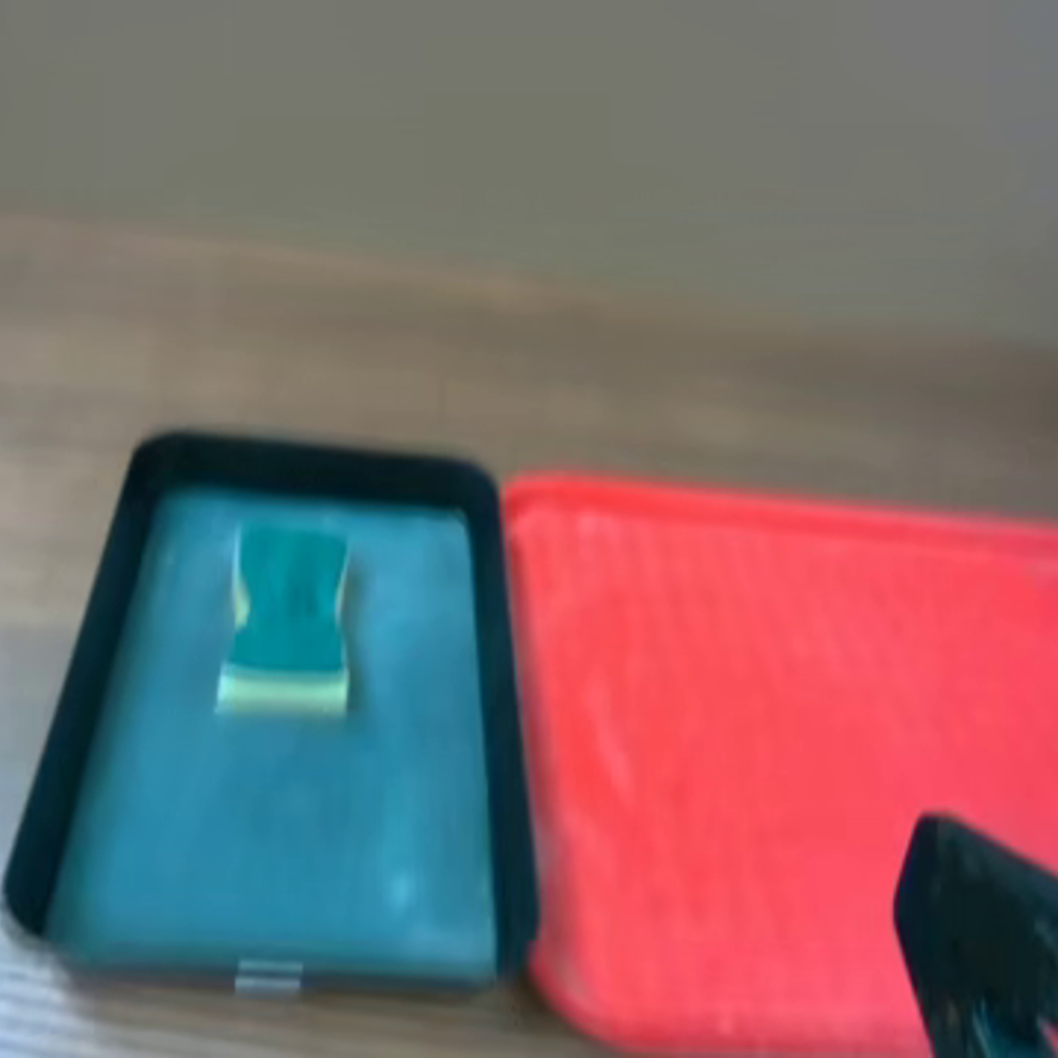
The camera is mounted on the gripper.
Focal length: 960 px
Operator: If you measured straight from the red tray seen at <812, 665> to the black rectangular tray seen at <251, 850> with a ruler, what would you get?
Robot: 29.2 cm
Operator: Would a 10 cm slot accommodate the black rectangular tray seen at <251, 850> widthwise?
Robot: no
